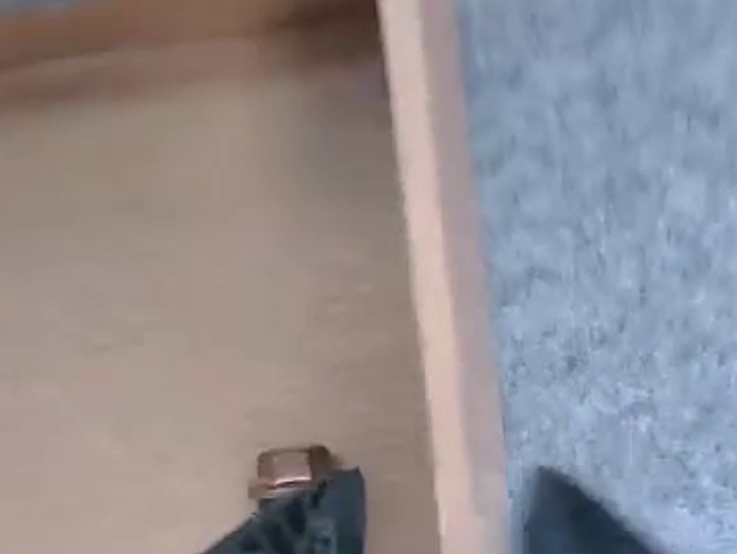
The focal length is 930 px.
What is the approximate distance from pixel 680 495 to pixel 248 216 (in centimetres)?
11.3

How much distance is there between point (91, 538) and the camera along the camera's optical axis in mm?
219

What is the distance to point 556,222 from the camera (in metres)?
0.209

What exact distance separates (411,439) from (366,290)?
34 millimetres

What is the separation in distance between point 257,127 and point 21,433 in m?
0.091

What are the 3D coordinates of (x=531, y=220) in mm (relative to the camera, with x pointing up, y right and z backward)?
(13, 37, -210)

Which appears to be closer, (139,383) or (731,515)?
(731,515)

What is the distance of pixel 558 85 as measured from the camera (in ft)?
0.694

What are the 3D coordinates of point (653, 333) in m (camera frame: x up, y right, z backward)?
(-0.012, 0.062, -0.201)

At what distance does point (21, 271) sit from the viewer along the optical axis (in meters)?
0.232

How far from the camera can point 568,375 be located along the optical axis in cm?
20.5

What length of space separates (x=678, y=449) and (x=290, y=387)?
0.086 meters

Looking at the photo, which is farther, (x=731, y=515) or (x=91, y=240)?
(x=91, y=240)

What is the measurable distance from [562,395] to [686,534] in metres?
0.040

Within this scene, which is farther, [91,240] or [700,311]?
[91,240]

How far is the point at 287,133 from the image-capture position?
0.213m

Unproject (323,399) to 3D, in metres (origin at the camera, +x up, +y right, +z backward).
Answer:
(-0.027, -0.010, -0.209)

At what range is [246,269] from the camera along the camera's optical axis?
0.216 metres

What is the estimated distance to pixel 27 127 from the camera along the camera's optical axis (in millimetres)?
227

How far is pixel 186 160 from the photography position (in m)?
0.210

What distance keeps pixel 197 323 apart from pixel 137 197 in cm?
3.1
